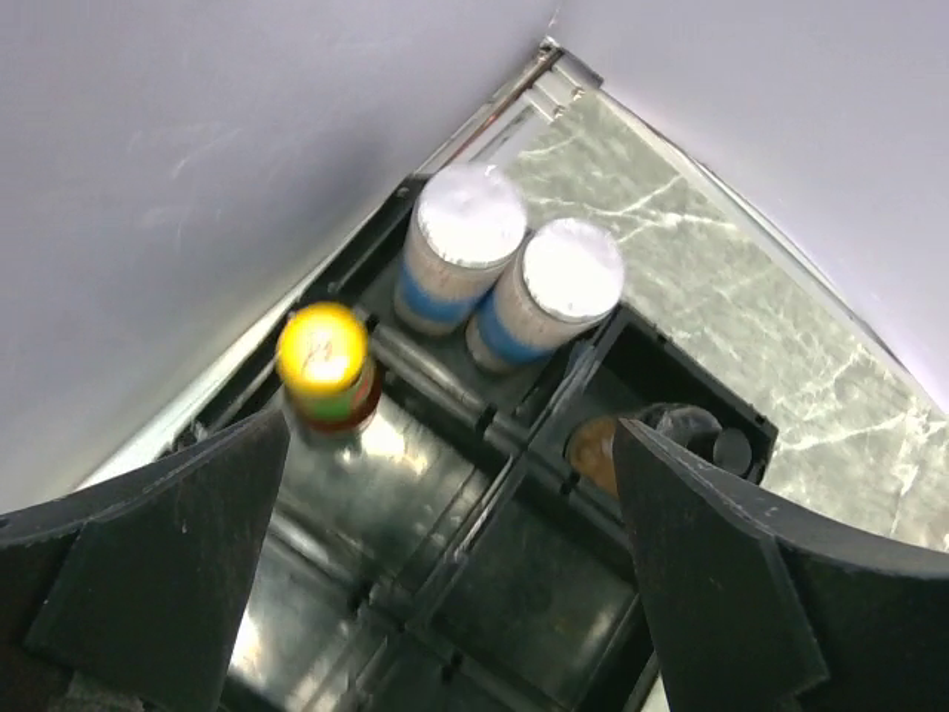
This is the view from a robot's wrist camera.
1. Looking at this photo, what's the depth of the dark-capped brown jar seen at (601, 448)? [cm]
Roughly 38.4cm.
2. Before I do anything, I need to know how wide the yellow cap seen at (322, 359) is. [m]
Best guess: 0.038m.
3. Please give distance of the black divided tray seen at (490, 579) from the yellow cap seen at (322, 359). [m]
It's about 0.246m.
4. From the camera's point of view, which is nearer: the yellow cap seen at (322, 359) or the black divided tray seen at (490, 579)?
It's the yellow cap.
